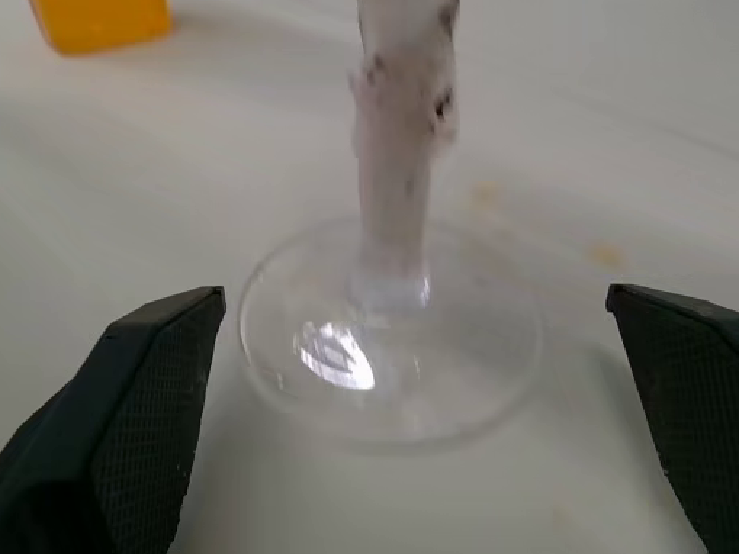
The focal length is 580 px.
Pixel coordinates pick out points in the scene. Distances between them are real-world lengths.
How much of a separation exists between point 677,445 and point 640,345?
0.66 inches

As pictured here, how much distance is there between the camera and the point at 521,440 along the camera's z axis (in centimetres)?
10.7

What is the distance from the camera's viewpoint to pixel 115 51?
0.239 meters

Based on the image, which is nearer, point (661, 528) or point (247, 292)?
point (661, 528)

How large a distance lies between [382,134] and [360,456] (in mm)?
57

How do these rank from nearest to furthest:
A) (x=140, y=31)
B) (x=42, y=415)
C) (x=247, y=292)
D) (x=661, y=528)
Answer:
(x=42, y=415)
(x=661, y=528)
(x=247, y=292)
(x=140, y=31)

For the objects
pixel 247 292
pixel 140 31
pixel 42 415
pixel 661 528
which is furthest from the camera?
pixel 140 31

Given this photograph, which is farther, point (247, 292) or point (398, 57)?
point (247, 292)

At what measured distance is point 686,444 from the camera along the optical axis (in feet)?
0.267

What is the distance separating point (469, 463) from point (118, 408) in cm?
6.4

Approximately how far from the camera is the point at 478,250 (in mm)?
141

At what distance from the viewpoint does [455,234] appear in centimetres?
14.5

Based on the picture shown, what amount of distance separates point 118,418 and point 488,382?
0.074m

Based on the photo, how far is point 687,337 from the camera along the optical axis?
7.9 cm

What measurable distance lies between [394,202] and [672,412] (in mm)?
56

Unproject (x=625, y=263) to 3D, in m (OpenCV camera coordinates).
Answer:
(0.062, -0.003, 0.140)

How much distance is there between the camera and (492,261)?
0.454ft

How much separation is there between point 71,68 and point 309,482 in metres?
0.206

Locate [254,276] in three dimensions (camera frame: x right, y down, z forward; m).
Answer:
(-0.027, 0.000, 0.134)

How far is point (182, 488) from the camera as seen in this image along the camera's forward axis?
0.080m

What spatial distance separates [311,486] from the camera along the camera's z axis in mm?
100

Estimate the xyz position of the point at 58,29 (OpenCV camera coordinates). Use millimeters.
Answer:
(-132, -105, 235)
